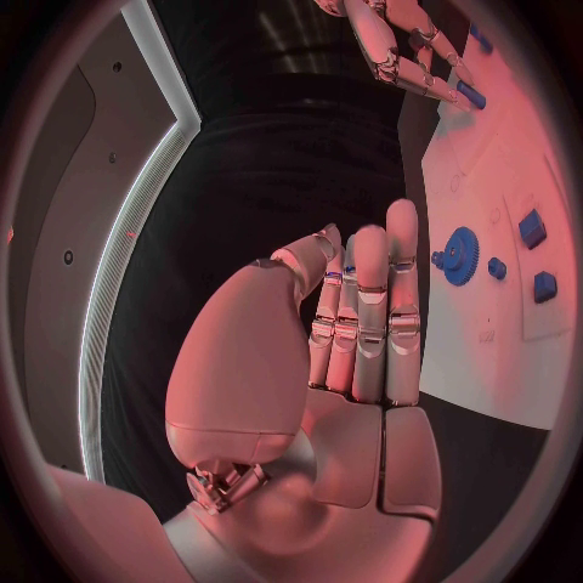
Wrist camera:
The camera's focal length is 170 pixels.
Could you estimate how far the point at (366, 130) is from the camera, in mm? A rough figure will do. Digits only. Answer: 872
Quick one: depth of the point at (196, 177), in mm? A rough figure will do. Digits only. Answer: 929
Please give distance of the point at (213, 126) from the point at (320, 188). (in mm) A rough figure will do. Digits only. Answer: 1040
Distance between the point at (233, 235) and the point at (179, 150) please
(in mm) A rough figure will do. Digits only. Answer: 953
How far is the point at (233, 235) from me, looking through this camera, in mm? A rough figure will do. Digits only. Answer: 821
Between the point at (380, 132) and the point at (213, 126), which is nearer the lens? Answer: point at (380, 132)
